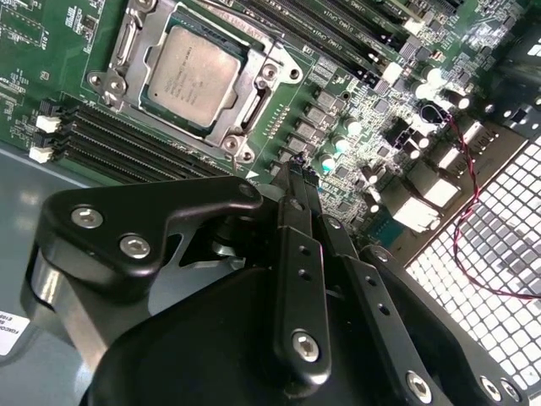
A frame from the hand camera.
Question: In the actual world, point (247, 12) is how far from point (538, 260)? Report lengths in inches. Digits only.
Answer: 7.0

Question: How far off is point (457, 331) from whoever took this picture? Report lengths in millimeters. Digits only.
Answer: 91

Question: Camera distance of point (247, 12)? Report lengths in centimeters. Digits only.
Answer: 16.7

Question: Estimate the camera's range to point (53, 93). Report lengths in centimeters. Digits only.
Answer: 18.7

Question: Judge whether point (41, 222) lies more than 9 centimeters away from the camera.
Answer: no

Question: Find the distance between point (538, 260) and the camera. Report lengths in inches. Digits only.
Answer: 5.7

